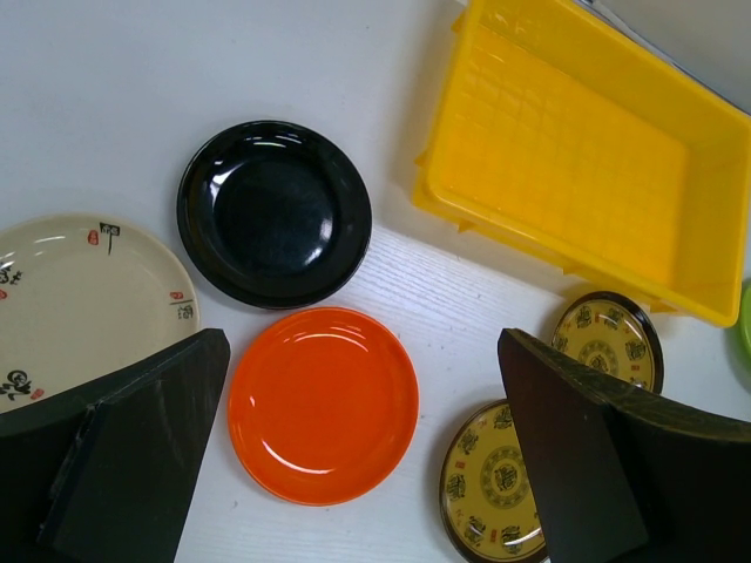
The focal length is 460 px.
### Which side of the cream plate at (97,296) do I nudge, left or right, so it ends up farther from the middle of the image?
right

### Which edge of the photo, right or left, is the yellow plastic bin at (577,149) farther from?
left

